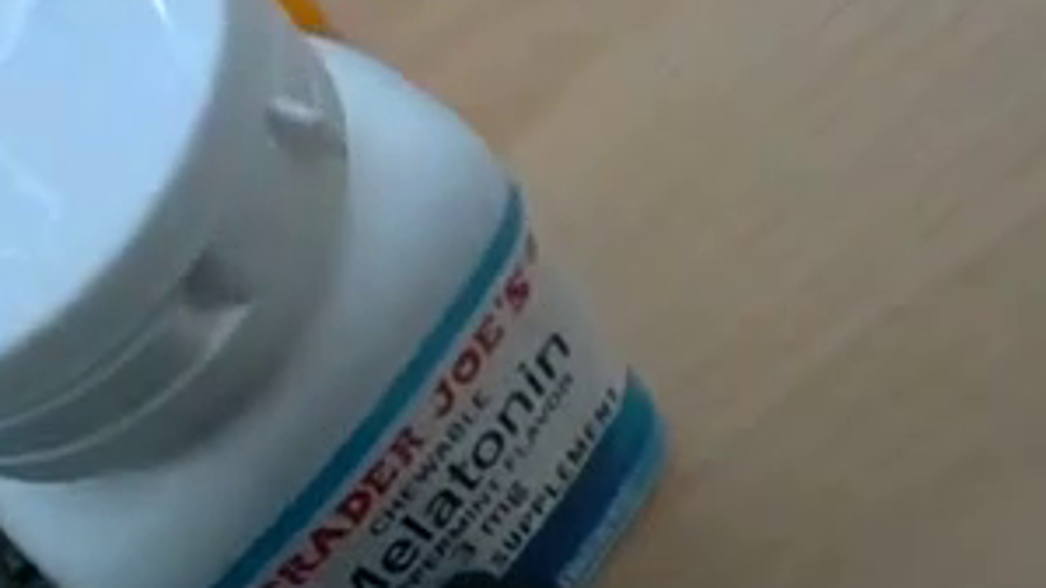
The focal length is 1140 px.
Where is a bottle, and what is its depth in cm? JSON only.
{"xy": [159, 260], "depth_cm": 6.4}
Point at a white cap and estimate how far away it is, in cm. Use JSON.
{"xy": [57, 208], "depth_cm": 6.5}
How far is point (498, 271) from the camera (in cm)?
8.6
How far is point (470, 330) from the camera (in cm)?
8.7
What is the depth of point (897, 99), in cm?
13.4
